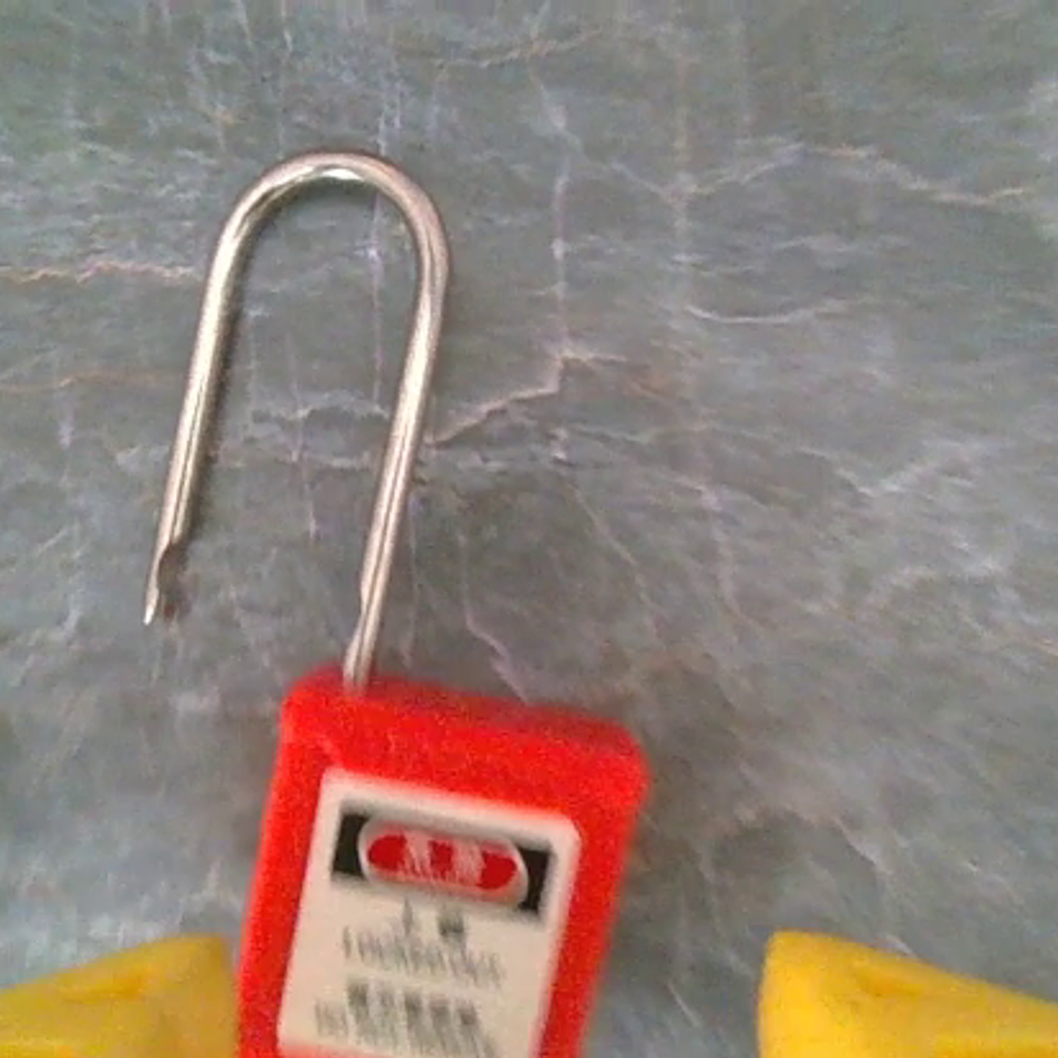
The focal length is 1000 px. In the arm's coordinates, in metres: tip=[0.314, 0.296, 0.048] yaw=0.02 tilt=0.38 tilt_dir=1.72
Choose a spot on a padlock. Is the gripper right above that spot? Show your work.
Padlock: at (444, 844)
Going straight down, the gripper lands at: (506, 930)
Offset right in the picture: about -0.006 m
Offset up in the picture: about 0.009 m
Picture right, in the arm's axes = (cos(yaw), sin(yaw)) = (cos(0.02), sin(0.02)) = (1.000, 0.020)
Picture up, in the arm's axes = (-sin(yaw), cos(yaw)) = (-0.020, 1.000)
Move = offset right * picture right + offset up * picture up = -0.006 * (1.000, 0.020) + 0.009 * (-0.020, 1.000) = (-0.006, 0.009) m
Goal = tip + move = (0.314, 0.296) + (-0.006, 0.009) = (0.308, 0.305) m
Length of the move = sqrt((-0.006)^2 + 0.009^2) = 0.011 m
Lined up (within 0.02 m)? 0.011 < 0.02, so yes
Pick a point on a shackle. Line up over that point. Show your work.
Shackle: at (301, 172)
Going straight down, the gripper lands at: (506, 930)
Offset right in the picture: about -0.025 m
Offset up in the picture: about 0.084 m
Picture right, in the arm's axes = (cos(yaw), sin(yaw)) = (cos(0.02), sin(0.02)) = (1.000, 0.020)
Picture up, in the arm's axes = (-sin(yaw), cos(yaw)) = (-0.020, 1.000)
Move = offset right * picture right + offset up * picture up = -0.025 * (1.000, 0.020) + 0.084 * (-0.020, 1.000) = (-0.027, 0.084) m
Goal = tip + move = (0.314, 0.296) + (-0.027, 0.084) = (0.287, 0.380) m
Length of the move = sqrt((-0.027)^2 + 0.084^2) = 0.088 m
Lined up already (within 0.02 m)? 0.088 >= 0.02, so no
